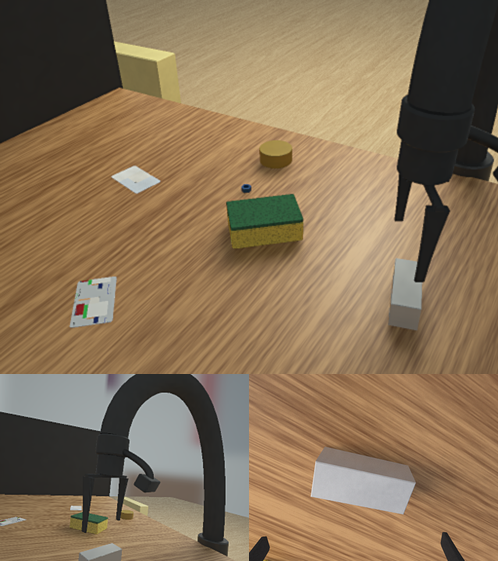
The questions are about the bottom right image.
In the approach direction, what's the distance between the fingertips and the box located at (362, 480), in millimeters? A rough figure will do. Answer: 50 millimeters along the approach axis.
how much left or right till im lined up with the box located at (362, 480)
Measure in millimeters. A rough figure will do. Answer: Close to 3 millimeters right.
